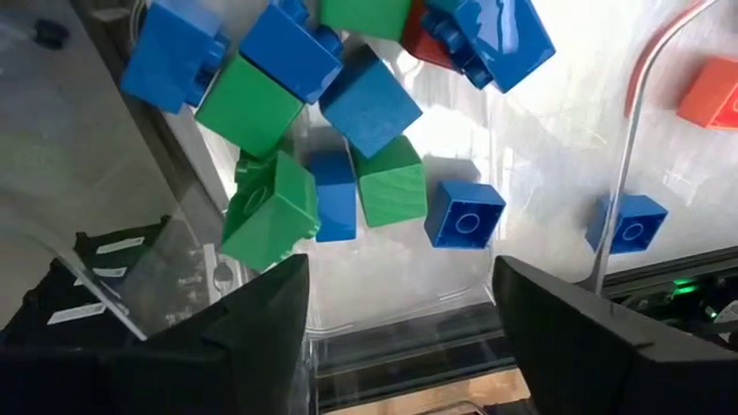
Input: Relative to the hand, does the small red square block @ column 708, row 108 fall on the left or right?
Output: The answer is right.
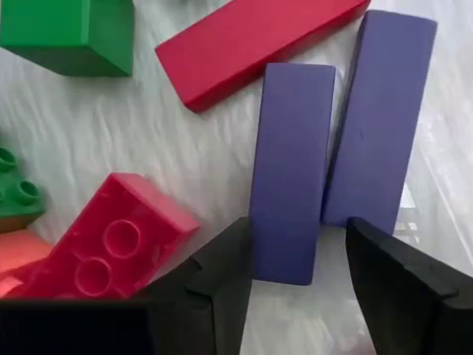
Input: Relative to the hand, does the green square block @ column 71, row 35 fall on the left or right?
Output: The answer is left.
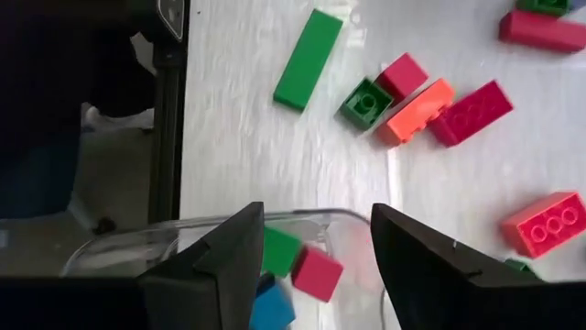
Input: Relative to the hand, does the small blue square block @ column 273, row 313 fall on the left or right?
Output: The answer is left.
